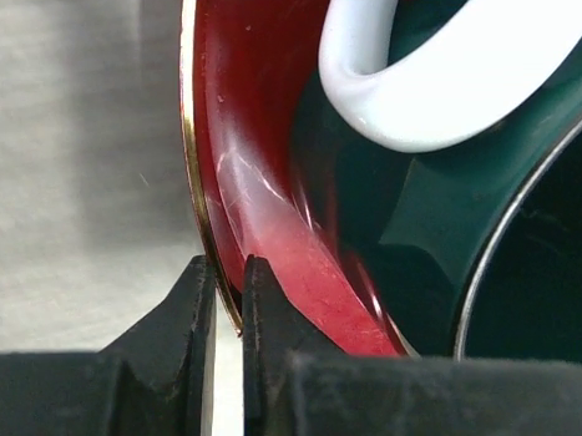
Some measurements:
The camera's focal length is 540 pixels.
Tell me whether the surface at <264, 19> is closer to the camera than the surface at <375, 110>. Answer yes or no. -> no
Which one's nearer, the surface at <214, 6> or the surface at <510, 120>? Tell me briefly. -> Looks like the surface at <510, 120>.
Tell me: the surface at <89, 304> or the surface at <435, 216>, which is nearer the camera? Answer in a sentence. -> The surface at <435, 216> is closer to the camera.
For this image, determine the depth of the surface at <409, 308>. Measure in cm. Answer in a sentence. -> The depth is 11 cm.
